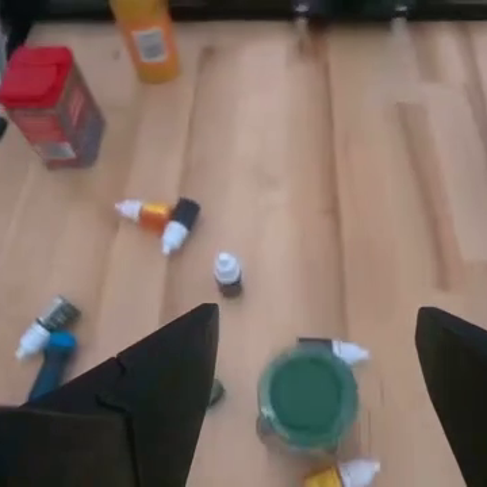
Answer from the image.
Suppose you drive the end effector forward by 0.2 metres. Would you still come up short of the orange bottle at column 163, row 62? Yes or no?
yes
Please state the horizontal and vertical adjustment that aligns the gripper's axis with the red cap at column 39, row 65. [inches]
left: 8, then up: 3
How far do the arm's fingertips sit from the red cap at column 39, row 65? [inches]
14
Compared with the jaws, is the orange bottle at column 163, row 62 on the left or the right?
left
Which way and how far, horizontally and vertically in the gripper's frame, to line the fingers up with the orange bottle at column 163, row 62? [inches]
left: 5, then up: 3
